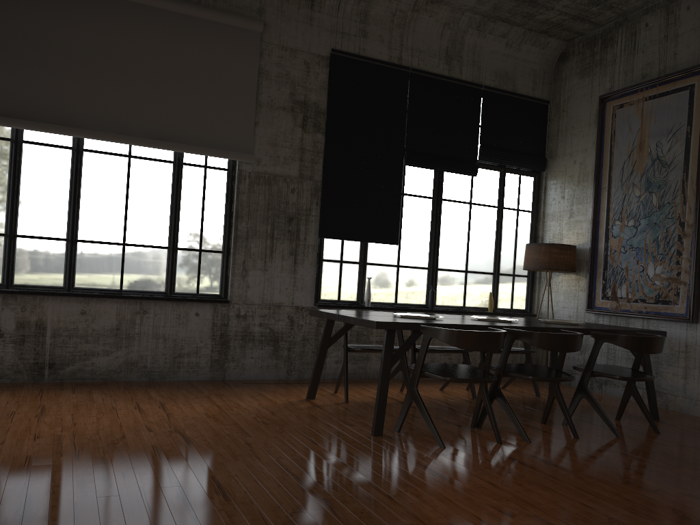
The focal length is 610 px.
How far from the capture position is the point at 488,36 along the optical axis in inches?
354

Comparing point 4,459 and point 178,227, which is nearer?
point 4,459

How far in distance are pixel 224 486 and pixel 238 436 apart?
1.20 m

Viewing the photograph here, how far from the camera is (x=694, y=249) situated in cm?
719

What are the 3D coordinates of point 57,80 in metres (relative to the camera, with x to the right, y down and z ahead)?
(-3.21, -2.21, 6.65)

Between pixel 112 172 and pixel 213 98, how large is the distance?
1.50 meters

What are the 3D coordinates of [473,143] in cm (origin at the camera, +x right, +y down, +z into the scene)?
(185, -207, 908)

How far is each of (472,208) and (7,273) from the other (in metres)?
6.25

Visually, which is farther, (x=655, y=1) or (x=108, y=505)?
(x=655, y=1)

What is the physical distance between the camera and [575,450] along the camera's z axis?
521cm

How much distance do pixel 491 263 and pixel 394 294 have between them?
5.83 ft

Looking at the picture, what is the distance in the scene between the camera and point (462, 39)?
889 centimetres

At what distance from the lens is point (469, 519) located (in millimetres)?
3495

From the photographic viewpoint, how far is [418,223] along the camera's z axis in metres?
8.81

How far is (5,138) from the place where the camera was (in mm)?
6567

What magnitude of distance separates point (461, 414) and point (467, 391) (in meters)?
1.54

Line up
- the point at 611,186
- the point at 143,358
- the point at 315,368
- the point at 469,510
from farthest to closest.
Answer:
the point at 611,186, the point at 143,358, the point at 315,368, the point at 469,510

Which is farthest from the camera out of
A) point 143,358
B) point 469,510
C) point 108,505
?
point 143,358

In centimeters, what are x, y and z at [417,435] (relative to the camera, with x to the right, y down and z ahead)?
(60, 137, 538)

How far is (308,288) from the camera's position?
8.00 m

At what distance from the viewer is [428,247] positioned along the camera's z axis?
8895mm

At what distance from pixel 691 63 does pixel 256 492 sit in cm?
731

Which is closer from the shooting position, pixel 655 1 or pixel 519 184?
pixel 655 1
